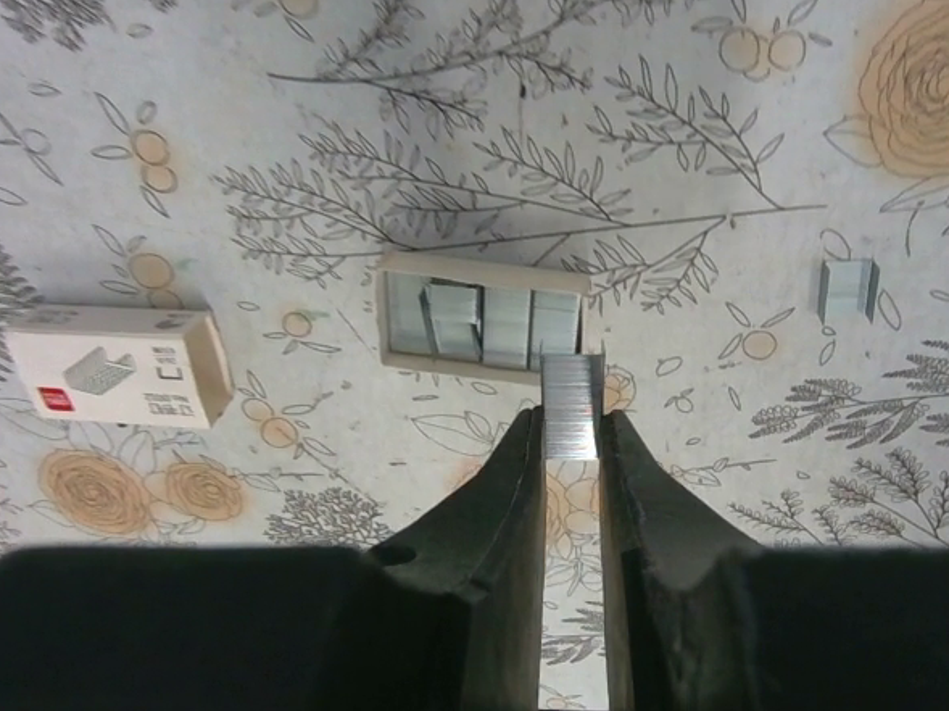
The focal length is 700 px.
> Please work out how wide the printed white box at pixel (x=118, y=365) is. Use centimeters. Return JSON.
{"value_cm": 3.3}
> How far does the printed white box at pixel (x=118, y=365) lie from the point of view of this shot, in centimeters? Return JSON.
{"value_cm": 19.4}
